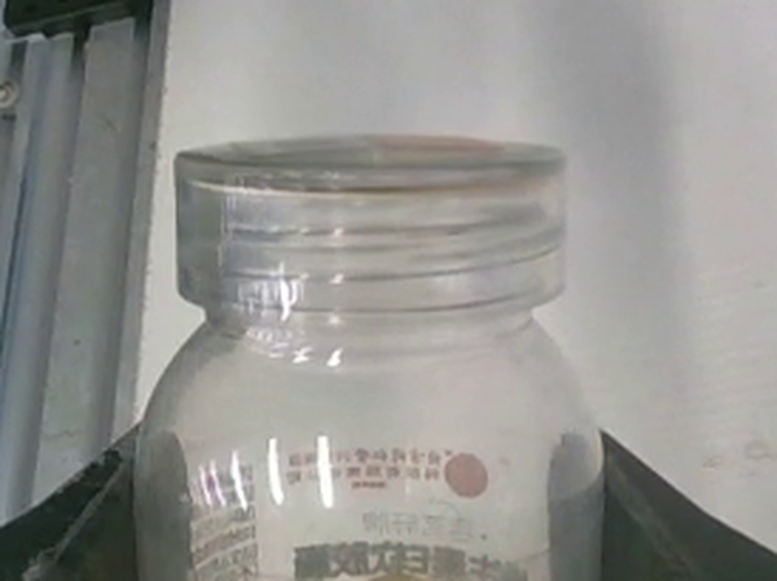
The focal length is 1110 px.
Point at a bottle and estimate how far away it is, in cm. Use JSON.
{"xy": [370, 454], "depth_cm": 9.9}
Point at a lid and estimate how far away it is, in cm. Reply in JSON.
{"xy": [307, 225], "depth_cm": 9.6}
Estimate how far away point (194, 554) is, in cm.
10.5
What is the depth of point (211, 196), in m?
0.099
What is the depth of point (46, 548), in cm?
9.9
